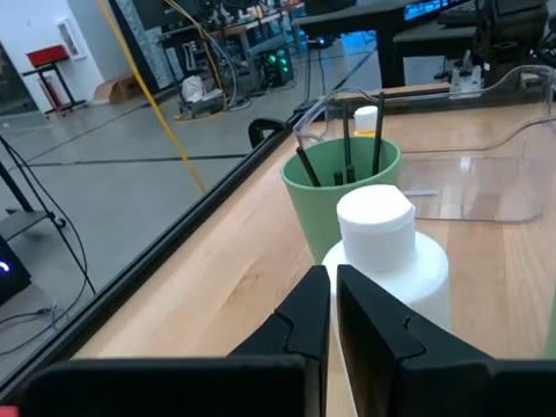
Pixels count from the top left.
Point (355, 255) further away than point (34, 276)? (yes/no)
no

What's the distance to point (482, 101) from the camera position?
about 2.0 ft

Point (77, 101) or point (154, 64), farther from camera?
point (77, 101)

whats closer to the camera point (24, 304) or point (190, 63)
point (24, 304)

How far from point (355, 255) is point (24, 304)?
about 7.9 ft

